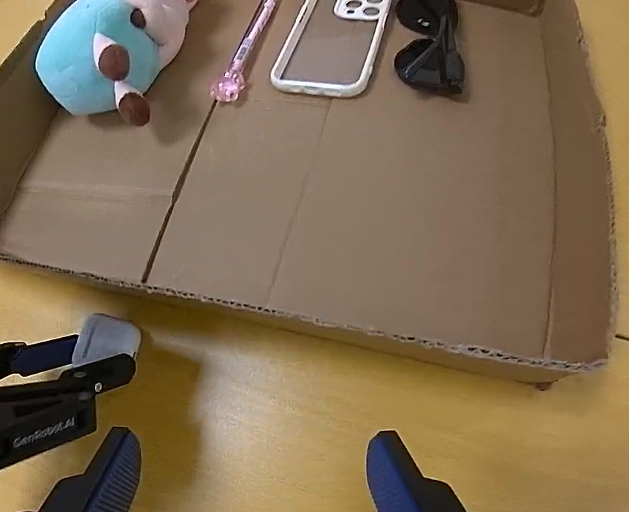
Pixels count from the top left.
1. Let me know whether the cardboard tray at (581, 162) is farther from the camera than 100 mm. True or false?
True
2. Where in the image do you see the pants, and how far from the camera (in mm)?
Can't see any pants
